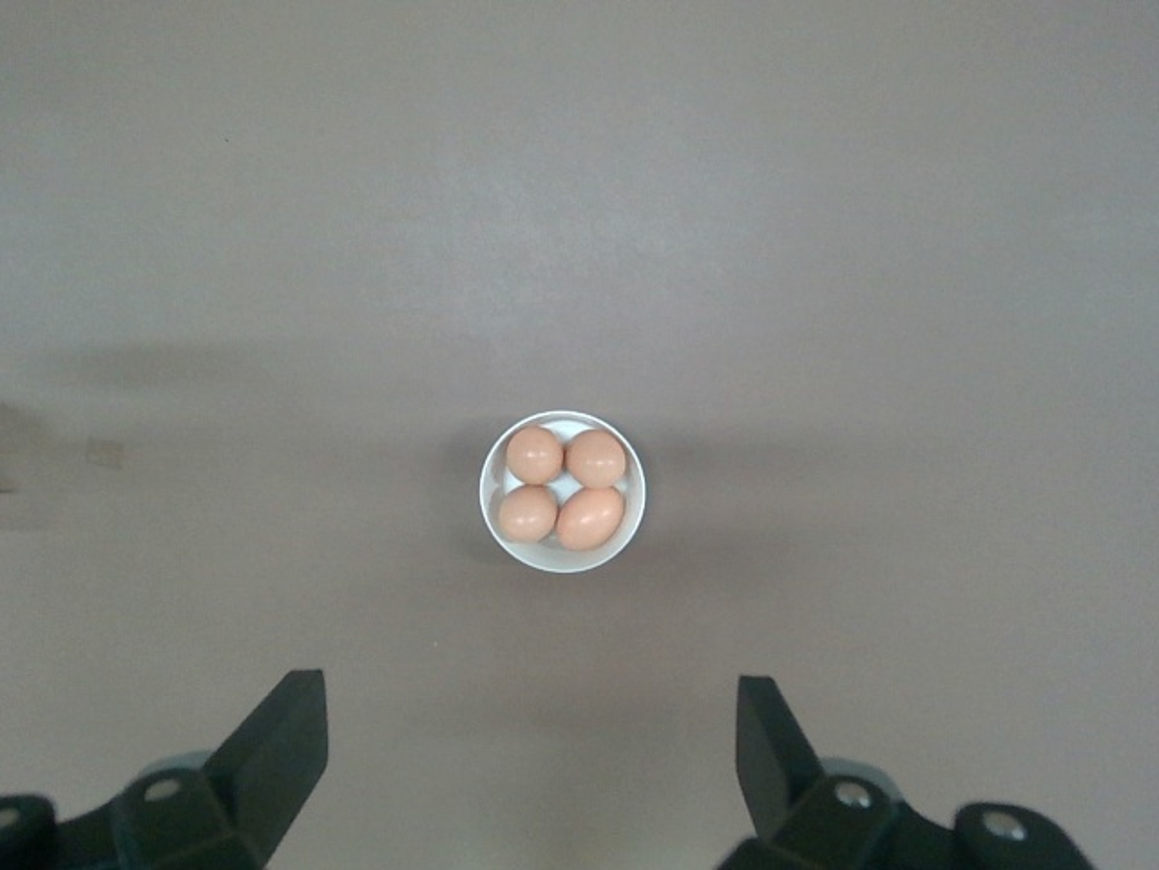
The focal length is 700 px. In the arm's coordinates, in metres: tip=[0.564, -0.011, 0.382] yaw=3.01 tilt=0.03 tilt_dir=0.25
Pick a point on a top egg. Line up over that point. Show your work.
Top egg: pixel (598, 463)
Where the gripper would land: (575, 462)
Gap right in the image ≈ 0.017 m
Gap up in the image ≈ 0.001 m
Image right, in the arm's axes = (cos(yaw), sin(yaw)) = (cos(3.01), sin(3.01)) = (-0.991, 0.131)
Image up, in the arm's axes = (-sin(yaw), cos(yaw)) = (-0.131, -0.991)
Move = gap right * image right + gap up * image up = 0.017 * (-0.991, 0.131) + 0.001 * (-0.131, -0.991) = (-0.017, 0.001) m
Goal = tip + move = (0.564, -0.011) + (-0.017, 0.001) = (0.547, -0.010) m
Length of the move = sqrt((-0.017)^2 + 0.001^2) = 0.017 m
Lined up before moving (within 0.02 m)? 0.017 < 0.02, so yes
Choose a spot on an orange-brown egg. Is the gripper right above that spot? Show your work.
Orange-brown egg: pixel (529, 508)
Where the gripper would land: (575, 462)
Gap right in the image ≈ -0.032 m
Gap up in the image ≈ -0.031 m
Image right, in the arm's axes = (cos(yaw), sin(yaw)) = (cos(3.01), sin(3.01)) = (-0.991, 0.131)
Image up, in the arm's axes = (-sin(yaw), cos(yaw)) = (-0.131, -0.991)
Move = gap right * image right + gap up * image up = -0.032 * (-0.991, 0.131) + (-0.031) * (-0.131, -0.991) = (0.036, 0.027) m
Goal = tip + move = (0.564, -0.011) + (0.036, 0.027) = (0.600, 0.016) m
Length of the move = sqrt(0.036^2 + 0.027^2) = 0.045 m
Lined up (within 0.02 m)? 0.045 >= 0.02, so no
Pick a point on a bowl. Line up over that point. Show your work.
Bowl: pixel (545, 553)
Where the gripper would land: (575, 462)
Gap right in the image ≈ -0.022 m
Gap up in the image ≈ -0.069 m
Image right, in the arm's axes = (cos(yaw), sin(yaw)) = (cos(3.01), sin(3.01)) = (-0.991, 0.131)
Image up, in the arm's axes = (-sin(yaw), cos(yaw)) = (-0.131, -0.991)
Move = gap right * image right + gap up * image up = -0.022 * (-0.991, 0.131) + (-0.069) * (-0.131, -0.991) = (0.031, 0.065) m
Goal = tip + move = (0.564, -0.011) + (0.031, 0.065) = (0.595, 0.054) m
Length of the move = sqrt(0.031^2 + 0.065^2) = 0.072 m
Lined up before moving (within 0.02 m)? 0.072 >= 0.02, so no
